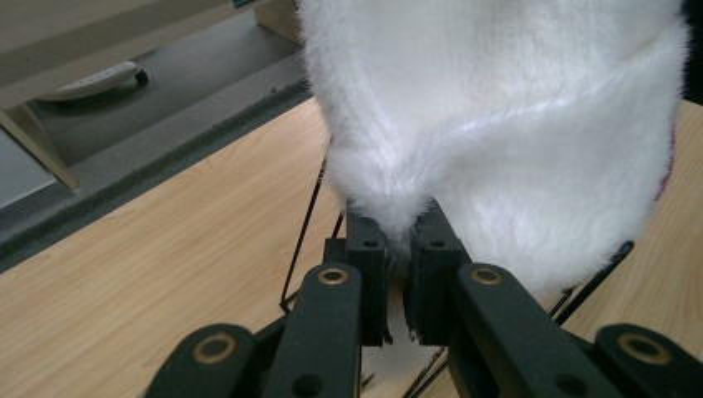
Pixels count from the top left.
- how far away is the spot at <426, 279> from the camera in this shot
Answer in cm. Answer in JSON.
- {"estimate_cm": 7.9}
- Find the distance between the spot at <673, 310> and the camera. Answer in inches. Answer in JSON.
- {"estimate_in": 11.4}
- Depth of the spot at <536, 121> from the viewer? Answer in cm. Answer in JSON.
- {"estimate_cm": 10.2}
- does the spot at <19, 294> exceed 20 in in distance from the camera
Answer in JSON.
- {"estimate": false}
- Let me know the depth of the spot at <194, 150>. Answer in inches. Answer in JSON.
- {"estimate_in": 52.7}
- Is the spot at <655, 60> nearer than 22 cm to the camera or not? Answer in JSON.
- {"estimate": true}
